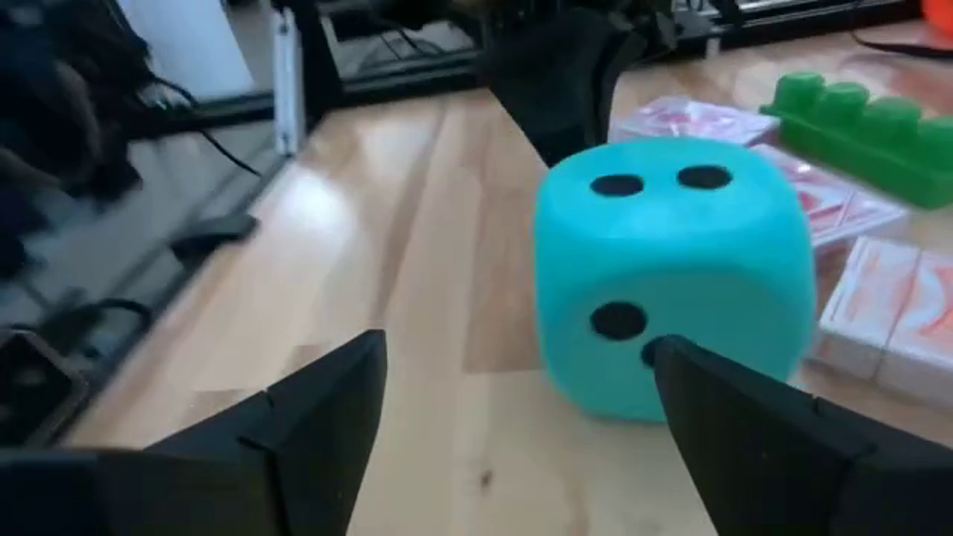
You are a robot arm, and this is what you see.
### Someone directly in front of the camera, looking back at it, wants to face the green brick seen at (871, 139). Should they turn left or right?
left

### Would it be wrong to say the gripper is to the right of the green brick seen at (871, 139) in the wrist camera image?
yes

